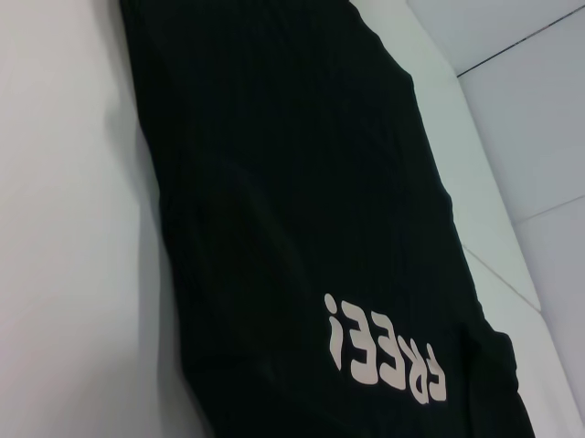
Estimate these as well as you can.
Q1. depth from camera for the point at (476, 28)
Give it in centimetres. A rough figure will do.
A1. 112 centimetres

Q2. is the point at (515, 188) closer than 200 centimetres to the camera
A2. yes

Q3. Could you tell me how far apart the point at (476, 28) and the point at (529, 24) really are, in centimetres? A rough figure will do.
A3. 11 centimetres

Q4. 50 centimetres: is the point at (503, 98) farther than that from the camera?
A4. yes

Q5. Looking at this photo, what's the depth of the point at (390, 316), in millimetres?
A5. 425 millimetres

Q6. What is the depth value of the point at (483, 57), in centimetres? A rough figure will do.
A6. 119 centimetres

